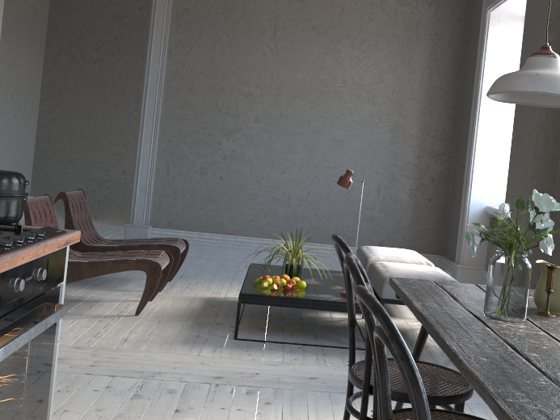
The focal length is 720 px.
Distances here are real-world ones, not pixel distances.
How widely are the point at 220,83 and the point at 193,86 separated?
0.91 ft

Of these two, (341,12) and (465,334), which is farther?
(341,12)

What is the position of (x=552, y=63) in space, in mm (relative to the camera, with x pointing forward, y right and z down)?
(2348, 930, -499)

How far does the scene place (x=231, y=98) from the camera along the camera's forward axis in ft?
24.9

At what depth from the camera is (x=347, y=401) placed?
2532mm

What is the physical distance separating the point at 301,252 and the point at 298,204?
105 inches

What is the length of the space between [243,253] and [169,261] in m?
2.28

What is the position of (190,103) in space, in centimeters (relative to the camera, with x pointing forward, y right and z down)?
(759, -93, -111)

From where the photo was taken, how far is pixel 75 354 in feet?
13.2

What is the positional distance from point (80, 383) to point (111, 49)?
23.4ft

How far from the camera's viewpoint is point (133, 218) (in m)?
7.65

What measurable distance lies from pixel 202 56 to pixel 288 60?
902 millimetres

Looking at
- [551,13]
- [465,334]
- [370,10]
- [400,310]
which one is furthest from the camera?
[370,10]

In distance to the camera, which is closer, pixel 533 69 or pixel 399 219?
pixel 533 69

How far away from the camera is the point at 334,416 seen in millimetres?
3340

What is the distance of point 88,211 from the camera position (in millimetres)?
6271

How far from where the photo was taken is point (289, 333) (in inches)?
190

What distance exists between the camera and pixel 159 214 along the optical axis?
768 cm

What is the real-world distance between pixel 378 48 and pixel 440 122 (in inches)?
40.9

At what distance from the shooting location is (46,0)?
31.9 feet

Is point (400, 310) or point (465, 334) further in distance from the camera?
point (400, 310)

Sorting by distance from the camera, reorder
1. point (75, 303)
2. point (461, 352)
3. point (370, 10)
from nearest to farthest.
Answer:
point (461, 352)
point (75, 303)
point (370, 10)

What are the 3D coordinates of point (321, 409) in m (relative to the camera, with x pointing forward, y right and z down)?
(3.42, 0.20, 0.94)
